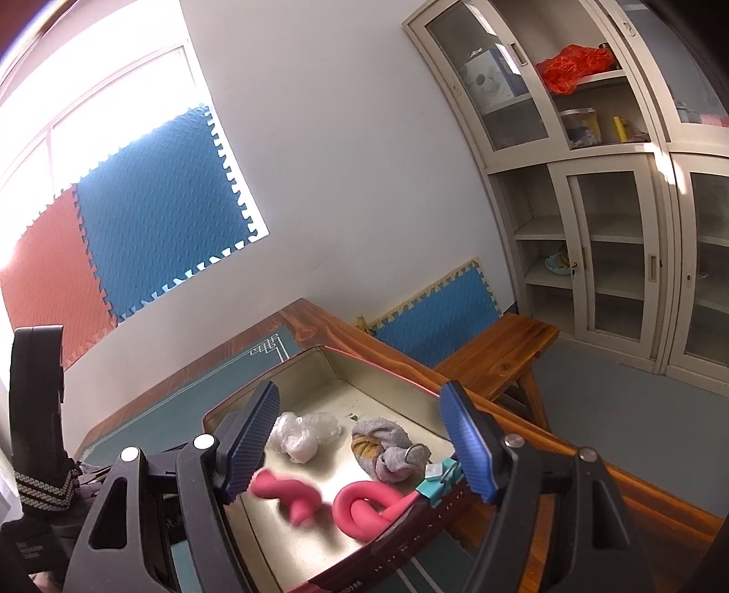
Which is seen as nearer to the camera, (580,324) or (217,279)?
(217,279)

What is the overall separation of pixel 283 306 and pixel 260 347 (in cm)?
27.6

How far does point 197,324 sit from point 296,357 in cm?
58.8

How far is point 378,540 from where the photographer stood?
9.8 centimetres

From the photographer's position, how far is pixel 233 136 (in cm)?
68.4

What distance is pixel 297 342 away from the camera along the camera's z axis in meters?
0.533

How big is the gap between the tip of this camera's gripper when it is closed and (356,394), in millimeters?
187

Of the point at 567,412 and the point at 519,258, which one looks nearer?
the point at 567,412

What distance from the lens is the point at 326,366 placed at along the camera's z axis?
34.6cm

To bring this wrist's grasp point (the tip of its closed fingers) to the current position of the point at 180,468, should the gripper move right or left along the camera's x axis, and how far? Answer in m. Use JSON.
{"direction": "left", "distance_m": 0.050}

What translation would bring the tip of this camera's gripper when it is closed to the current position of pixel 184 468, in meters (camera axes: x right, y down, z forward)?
(-0.049, 0.006, -0.073)

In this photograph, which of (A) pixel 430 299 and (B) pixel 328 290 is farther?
(A) pixel 430 299

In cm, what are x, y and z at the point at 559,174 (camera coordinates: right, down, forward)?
(74.1, -50.7, 74.4)

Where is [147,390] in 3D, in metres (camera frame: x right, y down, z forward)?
(-0.689, 0.256, 0.694)

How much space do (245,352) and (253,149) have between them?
609 mm

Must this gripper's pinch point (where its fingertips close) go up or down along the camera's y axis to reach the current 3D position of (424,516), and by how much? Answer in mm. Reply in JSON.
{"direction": "down", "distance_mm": 69}

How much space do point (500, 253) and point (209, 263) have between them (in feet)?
3.968

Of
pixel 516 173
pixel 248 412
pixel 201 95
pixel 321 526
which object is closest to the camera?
pixel 248 412

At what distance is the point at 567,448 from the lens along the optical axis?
0.462ft

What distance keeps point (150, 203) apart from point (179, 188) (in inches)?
4.26

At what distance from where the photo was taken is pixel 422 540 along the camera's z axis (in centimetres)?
12.0

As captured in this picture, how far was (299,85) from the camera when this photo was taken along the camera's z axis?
0.716 metres

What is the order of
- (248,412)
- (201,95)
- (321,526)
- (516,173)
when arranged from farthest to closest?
(516,173), (201,95), (321,526), (248,412)

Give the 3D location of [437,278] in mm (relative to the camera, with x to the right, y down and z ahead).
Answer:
(306, -131, 1059)

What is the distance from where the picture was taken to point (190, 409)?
0.442 metres

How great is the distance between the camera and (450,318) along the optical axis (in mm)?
1065

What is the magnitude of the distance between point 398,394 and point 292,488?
118 millimetres
